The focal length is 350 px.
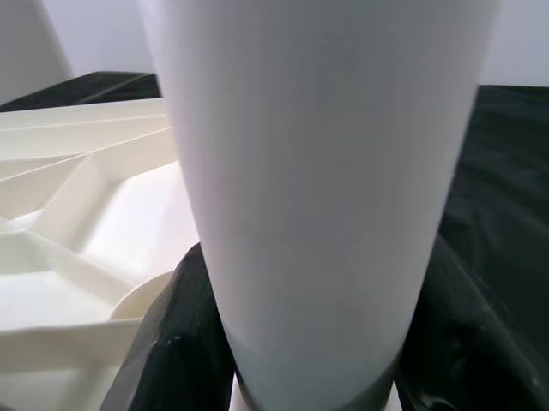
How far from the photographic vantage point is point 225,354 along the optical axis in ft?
0.205

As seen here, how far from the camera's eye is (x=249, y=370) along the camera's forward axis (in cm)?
6.2

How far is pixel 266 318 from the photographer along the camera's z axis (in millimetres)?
55

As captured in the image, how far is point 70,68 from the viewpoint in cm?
85.6

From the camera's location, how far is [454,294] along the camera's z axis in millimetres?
58

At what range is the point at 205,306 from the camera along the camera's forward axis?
0.060m

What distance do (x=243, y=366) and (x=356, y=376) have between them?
0.79 inches

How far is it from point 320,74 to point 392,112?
0.011 metres

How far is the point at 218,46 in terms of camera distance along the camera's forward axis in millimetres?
44

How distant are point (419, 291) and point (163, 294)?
4.6 centimetres

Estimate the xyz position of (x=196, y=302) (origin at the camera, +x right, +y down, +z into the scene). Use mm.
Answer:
(-14, 18, 61)

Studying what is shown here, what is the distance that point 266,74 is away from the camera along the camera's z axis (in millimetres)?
45

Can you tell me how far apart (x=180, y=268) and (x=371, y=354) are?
0.038m

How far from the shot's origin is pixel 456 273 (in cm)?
6.1

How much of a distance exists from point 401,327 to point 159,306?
0.042 meters

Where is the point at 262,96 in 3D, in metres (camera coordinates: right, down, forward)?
(-0.002, -0.014, 0.047)

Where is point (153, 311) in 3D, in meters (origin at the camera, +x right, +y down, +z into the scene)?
(-0.022, 0.019, 0.061)

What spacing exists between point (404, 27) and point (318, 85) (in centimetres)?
1.2
